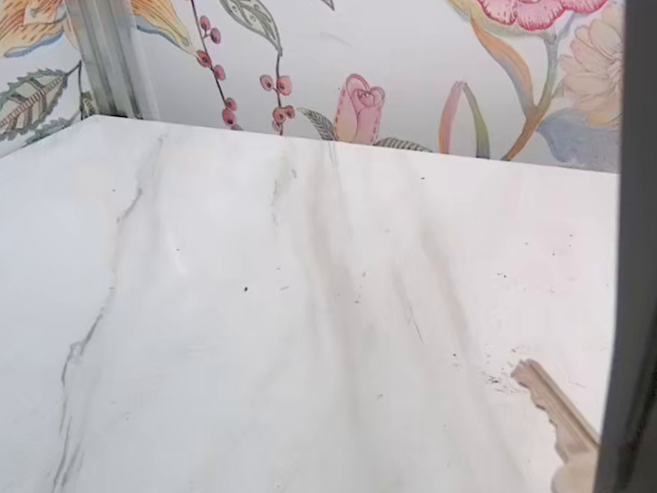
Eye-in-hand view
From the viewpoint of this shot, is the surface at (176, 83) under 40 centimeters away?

No

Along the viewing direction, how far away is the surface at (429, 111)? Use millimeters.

601 millimeters

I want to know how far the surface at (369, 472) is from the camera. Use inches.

9.8 inches

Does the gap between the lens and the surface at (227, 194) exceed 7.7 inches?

Yes

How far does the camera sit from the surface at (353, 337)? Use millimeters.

326 millimeters

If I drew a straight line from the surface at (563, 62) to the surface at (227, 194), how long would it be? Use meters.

0.304 meters

